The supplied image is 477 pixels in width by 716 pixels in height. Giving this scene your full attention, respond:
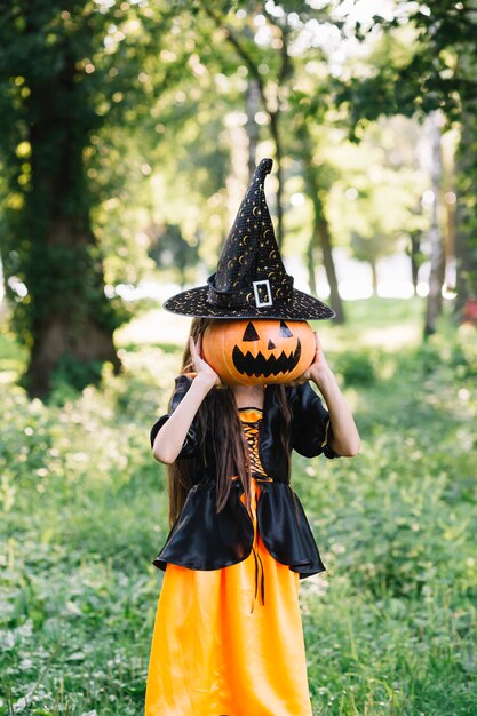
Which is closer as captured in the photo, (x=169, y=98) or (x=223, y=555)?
(x=223, y=555)

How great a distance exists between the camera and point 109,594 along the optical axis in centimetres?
480

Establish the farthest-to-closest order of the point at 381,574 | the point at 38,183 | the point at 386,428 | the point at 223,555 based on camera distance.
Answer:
the point at 38,183
the point at 386,428
the point at 381,574
the point at 223,555

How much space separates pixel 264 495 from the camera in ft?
10.1

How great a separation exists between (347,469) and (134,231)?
769 centimetres

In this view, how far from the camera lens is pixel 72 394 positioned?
36.9ft

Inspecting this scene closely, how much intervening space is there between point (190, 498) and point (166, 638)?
496 mm

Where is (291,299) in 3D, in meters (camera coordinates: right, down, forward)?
(0.19, -0.21, 3.08)

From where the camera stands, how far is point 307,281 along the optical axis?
1540 inches

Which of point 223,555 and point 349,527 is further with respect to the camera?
point 349,527

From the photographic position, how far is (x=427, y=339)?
15375 millimetres

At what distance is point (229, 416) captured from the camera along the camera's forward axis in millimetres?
3078

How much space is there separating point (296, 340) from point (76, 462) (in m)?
4.83

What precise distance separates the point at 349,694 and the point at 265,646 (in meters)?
0.82

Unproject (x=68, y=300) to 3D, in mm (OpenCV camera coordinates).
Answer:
(-2487, -843, 12320)

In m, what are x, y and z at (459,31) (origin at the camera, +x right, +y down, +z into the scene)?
(1.50, -2.22, 5.75)

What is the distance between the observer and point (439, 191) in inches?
643

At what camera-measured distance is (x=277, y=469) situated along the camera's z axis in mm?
3133

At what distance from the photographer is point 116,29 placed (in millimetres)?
12164

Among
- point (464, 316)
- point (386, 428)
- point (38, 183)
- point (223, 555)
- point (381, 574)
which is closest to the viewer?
point (223, 555)

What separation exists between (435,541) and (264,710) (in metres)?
2.52

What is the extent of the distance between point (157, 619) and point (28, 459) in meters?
4.69

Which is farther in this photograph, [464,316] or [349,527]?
[464,316]
